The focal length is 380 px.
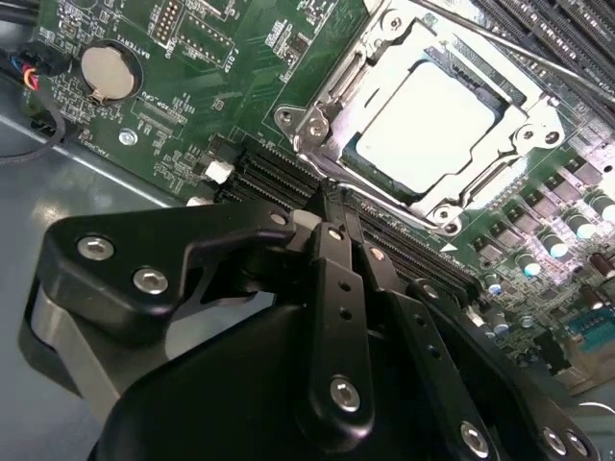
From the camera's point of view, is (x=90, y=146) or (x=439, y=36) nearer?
(x=439, y=36)

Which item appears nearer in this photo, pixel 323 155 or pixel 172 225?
pixel 172 225

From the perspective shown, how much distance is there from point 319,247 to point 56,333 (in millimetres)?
65

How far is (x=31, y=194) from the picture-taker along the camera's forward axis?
0.163 meters

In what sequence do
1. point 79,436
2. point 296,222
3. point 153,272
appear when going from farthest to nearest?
point 79,436
point 296,222
point 153,272

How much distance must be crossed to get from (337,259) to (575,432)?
0.066 metres

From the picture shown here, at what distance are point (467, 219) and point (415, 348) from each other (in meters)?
0.115

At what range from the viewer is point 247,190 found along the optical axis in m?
0.170

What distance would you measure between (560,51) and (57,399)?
32.5 cm

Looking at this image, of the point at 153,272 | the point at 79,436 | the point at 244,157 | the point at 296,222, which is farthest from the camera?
the point at 79,436

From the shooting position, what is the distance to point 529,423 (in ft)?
0.257

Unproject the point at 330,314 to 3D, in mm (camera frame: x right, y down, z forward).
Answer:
(5, 18, 80)

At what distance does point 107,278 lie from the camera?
66mm

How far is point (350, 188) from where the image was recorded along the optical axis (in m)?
0.172

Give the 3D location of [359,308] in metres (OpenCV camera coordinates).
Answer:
(0.012, 0.018, 0.087)

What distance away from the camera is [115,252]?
0.072 meters

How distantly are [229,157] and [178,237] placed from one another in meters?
0.073

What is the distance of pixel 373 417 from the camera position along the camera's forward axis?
62mm

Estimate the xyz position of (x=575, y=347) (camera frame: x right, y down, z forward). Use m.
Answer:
(0.154, 0.068, 0.216)

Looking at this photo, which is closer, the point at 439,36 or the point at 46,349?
the point at 46,349

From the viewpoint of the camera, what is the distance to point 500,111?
0.145 meters

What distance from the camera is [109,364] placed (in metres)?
0.064

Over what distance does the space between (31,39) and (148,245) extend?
141 millimetres
